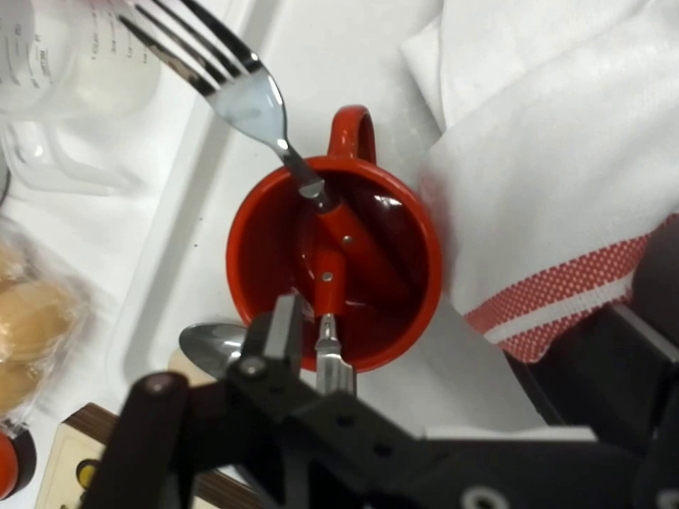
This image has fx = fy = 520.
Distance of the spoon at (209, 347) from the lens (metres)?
0.287 metres
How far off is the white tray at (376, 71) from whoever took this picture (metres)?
0.275 metres
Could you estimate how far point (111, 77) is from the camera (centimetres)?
29.3 centimetres
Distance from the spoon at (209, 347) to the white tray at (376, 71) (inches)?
6.9 inches
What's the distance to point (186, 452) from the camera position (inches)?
3.9 inches
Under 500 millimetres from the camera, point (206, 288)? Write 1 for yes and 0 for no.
1
